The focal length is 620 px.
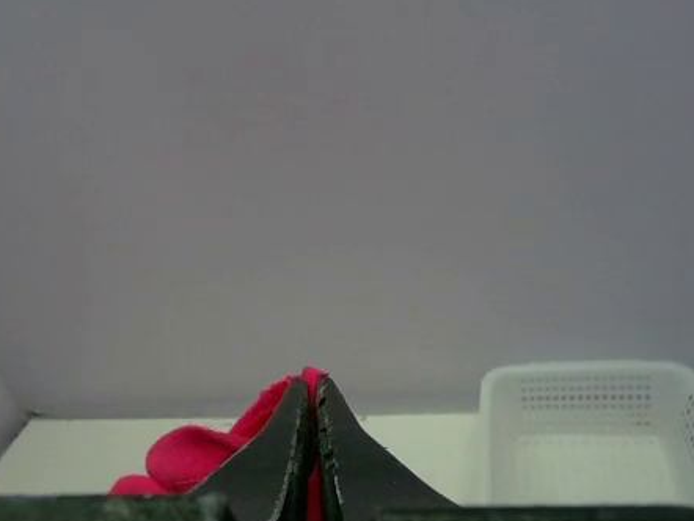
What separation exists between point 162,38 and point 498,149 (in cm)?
42.6

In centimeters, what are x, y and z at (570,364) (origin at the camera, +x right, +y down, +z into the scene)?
(29.9, 14.0, 83.0)

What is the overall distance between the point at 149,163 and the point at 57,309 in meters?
0.35

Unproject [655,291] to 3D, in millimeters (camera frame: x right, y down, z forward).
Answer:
(400, 40, 815)

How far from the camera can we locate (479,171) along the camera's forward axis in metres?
0.78

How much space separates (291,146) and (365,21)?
177 mm

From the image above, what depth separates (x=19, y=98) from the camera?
2.704ft

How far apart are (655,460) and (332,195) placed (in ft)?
1.77

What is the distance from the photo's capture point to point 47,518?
32 mm

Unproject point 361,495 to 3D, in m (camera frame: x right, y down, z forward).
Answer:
(0.002, 0.030, 0.078)

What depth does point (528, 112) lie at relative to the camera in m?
0.73

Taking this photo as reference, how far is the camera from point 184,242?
0.90m

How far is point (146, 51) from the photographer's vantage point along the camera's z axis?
764mm

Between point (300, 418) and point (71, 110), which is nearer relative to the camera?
point (300, 418)

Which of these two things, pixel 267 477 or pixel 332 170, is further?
pixel 332 170

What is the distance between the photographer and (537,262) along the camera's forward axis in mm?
823

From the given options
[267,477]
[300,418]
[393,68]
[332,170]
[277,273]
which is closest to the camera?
[267,477]

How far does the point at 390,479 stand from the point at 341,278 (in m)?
0.80

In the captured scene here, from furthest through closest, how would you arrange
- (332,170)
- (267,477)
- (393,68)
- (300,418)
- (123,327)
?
(123,327), (332,170), (393,68), (300,418), (267,477)

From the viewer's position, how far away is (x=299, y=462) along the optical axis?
0.09 metres

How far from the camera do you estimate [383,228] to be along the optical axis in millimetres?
834

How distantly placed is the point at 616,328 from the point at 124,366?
78.4 centimetres
